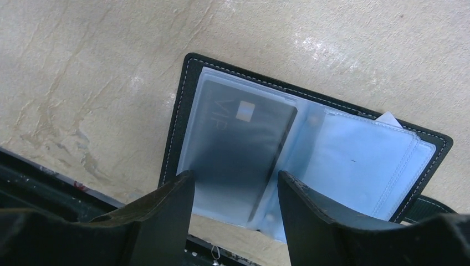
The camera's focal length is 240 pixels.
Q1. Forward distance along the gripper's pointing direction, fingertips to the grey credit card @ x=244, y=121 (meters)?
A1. 0.018

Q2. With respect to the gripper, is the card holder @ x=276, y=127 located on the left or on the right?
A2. right

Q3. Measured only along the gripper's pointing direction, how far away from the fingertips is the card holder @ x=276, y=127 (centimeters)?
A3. 1.5

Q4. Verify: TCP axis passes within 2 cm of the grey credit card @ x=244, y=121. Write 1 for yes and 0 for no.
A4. 0

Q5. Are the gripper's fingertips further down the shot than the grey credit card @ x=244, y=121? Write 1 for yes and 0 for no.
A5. 1

